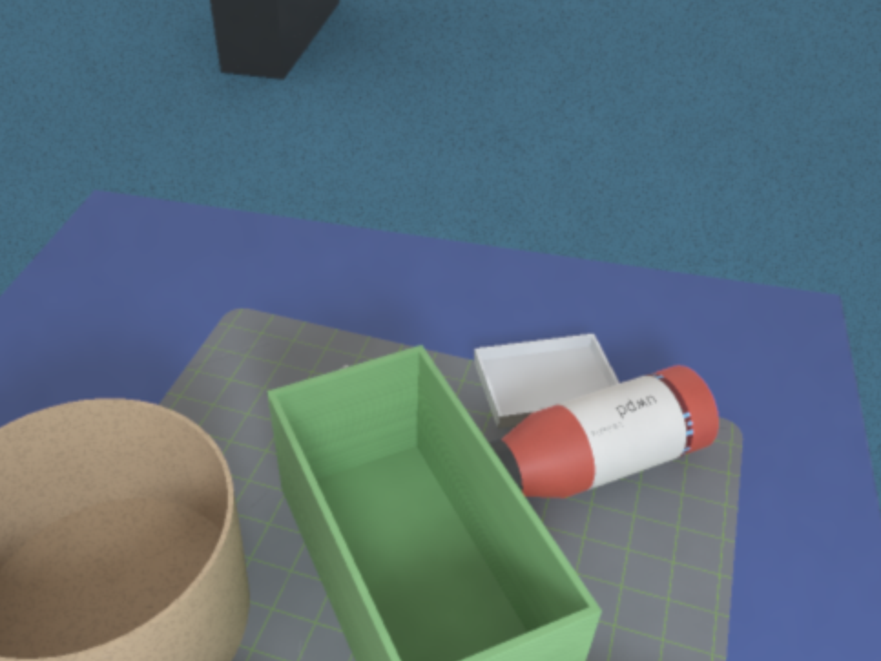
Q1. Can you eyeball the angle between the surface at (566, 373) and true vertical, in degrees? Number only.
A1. 90

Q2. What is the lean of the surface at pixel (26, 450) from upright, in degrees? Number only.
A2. 1

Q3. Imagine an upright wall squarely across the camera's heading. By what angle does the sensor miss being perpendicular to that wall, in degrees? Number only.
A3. 48

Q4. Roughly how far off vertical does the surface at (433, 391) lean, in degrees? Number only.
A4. 1

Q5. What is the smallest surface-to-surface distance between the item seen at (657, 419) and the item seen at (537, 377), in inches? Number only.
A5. 0.3

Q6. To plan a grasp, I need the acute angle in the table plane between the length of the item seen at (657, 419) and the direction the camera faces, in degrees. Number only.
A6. 63

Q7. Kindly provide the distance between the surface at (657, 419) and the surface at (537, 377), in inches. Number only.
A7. 3.5

